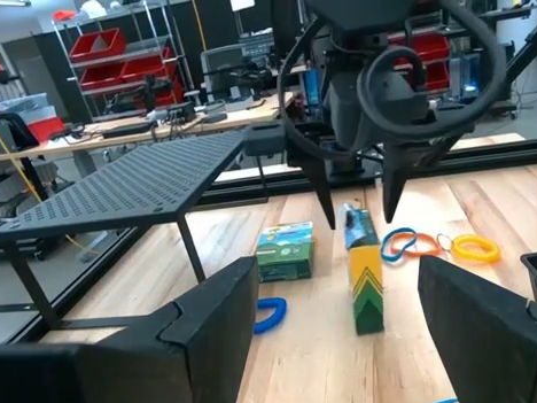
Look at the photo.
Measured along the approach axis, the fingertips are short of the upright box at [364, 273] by 0.187 m.
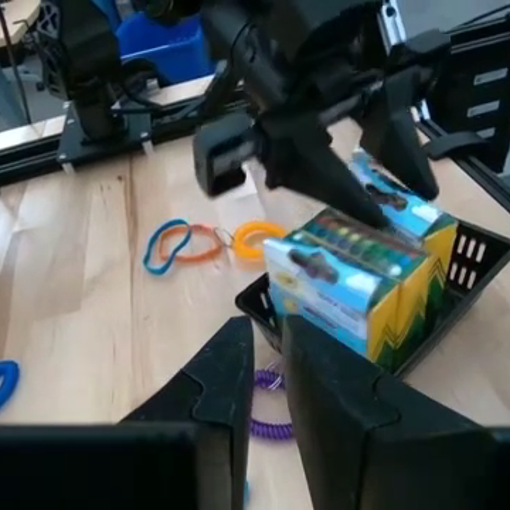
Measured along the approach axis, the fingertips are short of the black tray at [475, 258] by 0.199 m.
